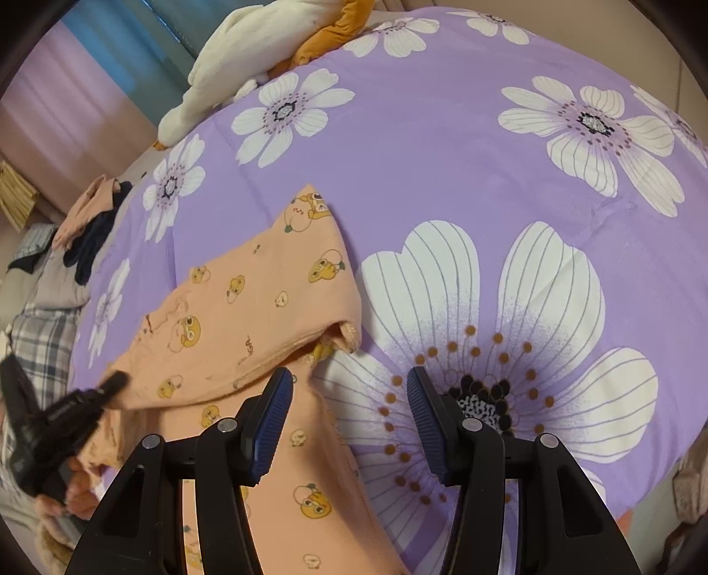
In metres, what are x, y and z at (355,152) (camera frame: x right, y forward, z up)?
(0.003, 0.267, 0.165)

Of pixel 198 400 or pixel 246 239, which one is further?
pixel 246 239

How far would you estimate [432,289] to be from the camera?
0.166 metres

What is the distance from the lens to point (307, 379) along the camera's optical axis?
0.524ft

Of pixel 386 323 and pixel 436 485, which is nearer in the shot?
pixel 436 485

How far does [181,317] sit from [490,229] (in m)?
0.308

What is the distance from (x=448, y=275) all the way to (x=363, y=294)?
2.25 inches

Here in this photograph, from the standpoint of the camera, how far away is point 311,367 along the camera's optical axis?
0.161 metres

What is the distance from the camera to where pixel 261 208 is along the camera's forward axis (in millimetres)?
290

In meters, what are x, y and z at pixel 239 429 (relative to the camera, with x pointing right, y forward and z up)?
(-0.036, 0.075, -0.040)

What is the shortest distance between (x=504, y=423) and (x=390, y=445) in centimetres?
6.1

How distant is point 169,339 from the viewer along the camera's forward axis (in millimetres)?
256

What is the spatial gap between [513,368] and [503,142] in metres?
0.204

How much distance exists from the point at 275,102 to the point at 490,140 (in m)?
0.406

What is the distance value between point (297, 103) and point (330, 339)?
44.0cm

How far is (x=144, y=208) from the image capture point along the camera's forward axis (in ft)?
1.587

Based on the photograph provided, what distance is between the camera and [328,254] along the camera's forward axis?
18.0 centimetres

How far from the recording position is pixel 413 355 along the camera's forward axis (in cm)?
15.2

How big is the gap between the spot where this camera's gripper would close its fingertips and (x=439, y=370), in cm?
4.7

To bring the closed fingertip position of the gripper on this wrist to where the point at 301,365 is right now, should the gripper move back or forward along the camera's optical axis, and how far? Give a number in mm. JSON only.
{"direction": "forward", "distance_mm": 36}

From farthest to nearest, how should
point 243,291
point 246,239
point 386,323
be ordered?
point 246,239, point 243,291, point 386,323

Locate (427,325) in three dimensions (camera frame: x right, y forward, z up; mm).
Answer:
(44, 156, -13)

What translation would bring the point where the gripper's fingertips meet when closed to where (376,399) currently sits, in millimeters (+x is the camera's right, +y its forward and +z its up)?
(12, 19, -17)

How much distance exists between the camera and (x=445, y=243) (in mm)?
175

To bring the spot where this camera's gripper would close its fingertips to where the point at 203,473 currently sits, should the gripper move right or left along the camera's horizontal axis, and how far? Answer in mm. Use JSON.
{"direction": "left", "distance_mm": 40}

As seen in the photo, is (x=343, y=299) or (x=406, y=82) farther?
(x=406, y=82)

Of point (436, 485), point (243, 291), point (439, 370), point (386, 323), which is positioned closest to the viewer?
point (436, 485)
